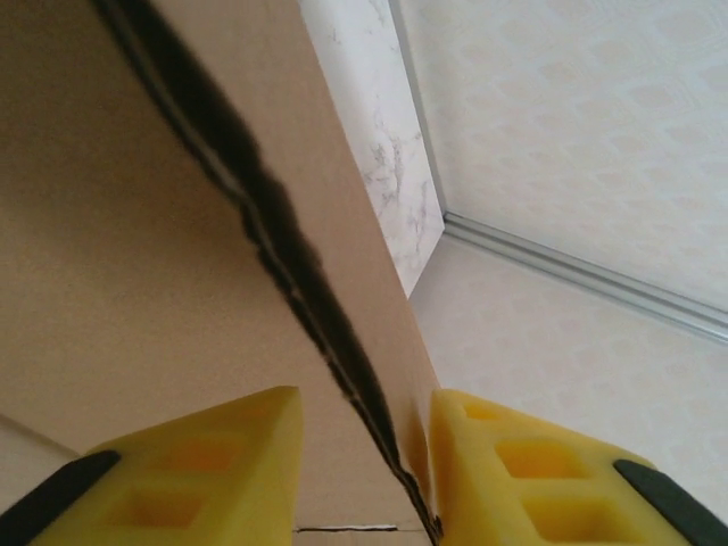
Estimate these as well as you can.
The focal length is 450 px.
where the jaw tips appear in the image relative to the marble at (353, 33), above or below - below
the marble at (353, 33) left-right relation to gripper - left
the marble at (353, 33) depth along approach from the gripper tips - 11 inches
